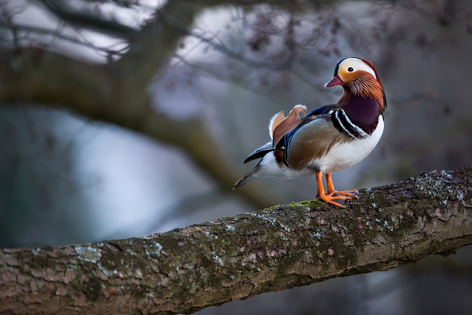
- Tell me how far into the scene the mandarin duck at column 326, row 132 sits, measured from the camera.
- 1.027 meters.
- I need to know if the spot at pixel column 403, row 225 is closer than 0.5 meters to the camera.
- Nope.
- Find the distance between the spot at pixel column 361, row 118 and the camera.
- 1.027 meters.
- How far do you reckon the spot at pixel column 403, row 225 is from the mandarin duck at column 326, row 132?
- 0.222 meters.
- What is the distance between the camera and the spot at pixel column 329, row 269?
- 0.946 meters.
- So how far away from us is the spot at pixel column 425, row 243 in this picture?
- 1.018 meters.
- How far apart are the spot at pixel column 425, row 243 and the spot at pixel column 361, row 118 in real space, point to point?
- 0.262 meters.
